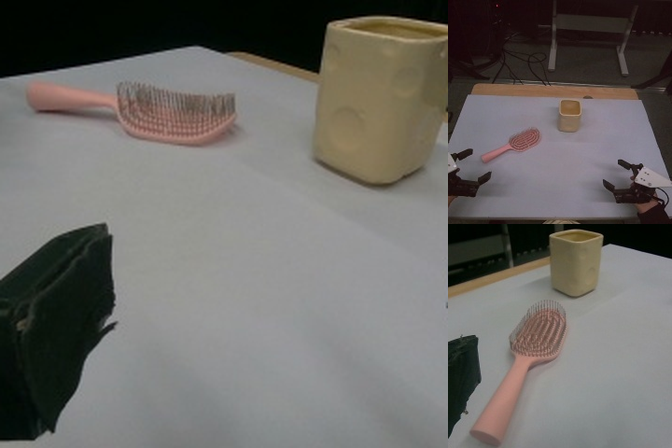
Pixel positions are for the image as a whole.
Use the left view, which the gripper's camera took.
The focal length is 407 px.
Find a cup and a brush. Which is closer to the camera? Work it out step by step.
Cup: pixel (385, 92), depth: about 27.4 cm
Brush: pixel (150, 111), depth: about 39.8 cm
Compare the depths: 27.4 < 39.8
Answer: cup
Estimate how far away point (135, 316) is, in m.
0.21
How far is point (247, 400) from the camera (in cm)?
17.3
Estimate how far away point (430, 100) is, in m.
0.28
